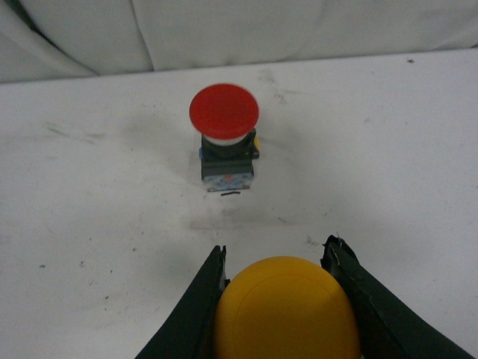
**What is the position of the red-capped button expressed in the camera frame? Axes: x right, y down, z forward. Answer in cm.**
(-0.9, -4.1, 16.6)

